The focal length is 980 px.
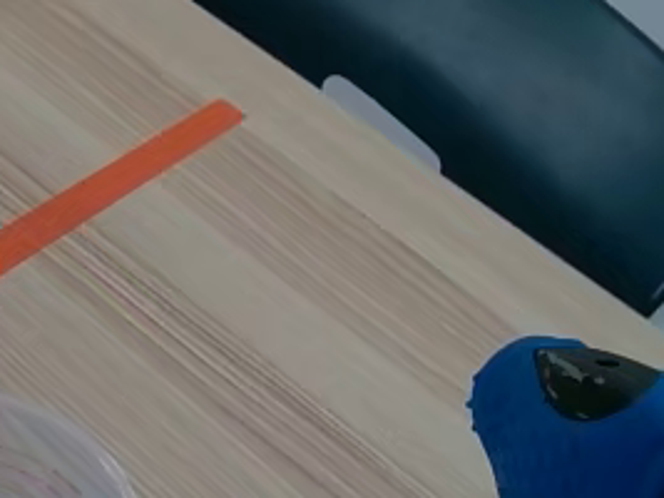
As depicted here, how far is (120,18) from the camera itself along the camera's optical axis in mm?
567

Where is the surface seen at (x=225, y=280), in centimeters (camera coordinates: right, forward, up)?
(-5.1, 45.7, -1.5)

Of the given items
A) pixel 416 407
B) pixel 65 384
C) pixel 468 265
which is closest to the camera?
pixel 65 384

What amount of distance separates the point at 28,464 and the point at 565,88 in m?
0.447

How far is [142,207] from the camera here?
0.469 m

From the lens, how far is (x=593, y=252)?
606 mm

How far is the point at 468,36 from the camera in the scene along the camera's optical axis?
2.110 feet

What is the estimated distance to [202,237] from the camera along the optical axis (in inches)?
18.48

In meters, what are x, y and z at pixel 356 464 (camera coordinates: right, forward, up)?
(0.010, 0.413, -0.091)

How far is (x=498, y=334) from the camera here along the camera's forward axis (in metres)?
0.505

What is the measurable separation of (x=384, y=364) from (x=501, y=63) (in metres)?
0.256

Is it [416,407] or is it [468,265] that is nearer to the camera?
[416,407]

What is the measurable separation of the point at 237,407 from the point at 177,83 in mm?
215

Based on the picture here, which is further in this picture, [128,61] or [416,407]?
[128,61]

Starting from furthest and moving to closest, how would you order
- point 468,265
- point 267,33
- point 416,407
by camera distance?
point 267,33
point 468,265
point 416,407

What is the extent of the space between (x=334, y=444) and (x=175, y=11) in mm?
304

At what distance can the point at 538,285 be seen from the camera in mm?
545

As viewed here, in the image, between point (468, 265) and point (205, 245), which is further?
point (468, 265)

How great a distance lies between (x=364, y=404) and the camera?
438 millimetres

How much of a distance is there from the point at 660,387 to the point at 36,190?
1.292 ft

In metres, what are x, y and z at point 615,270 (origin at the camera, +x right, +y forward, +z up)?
(0.162, 0.599, -0.014)

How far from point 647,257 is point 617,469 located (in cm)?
51.9

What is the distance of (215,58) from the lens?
1.888ft
